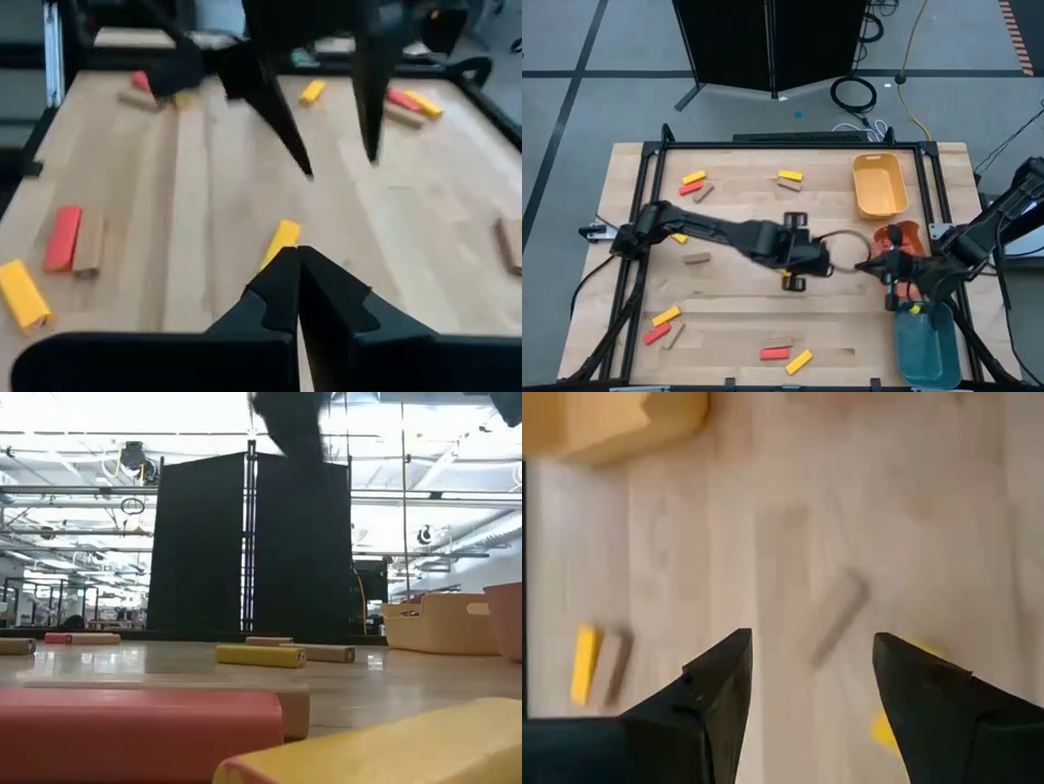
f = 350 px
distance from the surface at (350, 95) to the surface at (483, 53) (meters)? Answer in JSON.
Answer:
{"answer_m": 3.136}
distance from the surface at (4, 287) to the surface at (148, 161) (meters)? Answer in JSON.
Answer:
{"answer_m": 0.215}
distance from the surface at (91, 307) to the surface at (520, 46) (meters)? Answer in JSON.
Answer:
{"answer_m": 3.926}
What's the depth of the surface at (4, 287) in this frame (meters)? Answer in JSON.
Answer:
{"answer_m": 0.314}
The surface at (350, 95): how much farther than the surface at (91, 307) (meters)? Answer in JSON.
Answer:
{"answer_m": 0.314}
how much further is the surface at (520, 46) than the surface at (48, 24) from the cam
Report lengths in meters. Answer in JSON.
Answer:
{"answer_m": 2.509}
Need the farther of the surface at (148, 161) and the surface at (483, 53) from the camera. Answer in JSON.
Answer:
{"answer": "surface at (483, 53)"}
